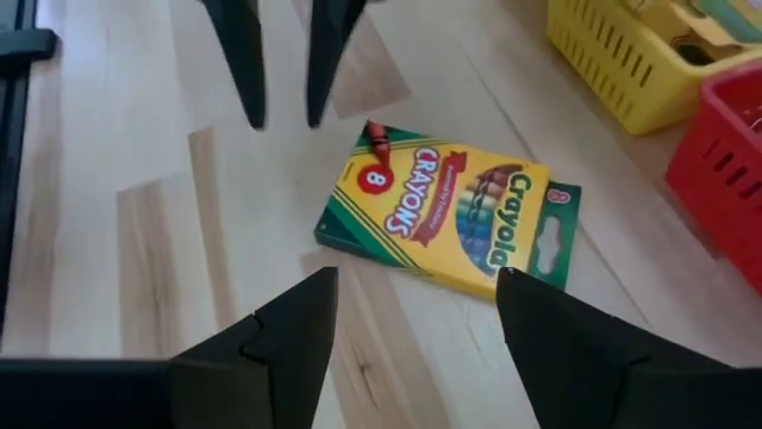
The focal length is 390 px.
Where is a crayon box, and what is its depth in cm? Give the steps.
Position in the image: (456, 213)
Endpoints: (337, 184), (570, 246)
Apparent size = √((570 − 337)² + (246 − 184)²) = 241 px
Actual size ≈ 11.3 cm
Depth = focal length × actual size / apparent size = 390 × 11.3 / 241 = 18.3 cm
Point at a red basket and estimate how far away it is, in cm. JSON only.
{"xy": [716, 167], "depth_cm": 16.1}
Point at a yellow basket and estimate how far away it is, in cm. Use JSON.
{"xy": [644, 81], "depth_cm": 18.2}
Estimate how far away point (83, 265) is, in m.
0.189
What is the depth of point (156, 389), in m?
0.035
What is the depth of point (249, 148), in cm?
21.4
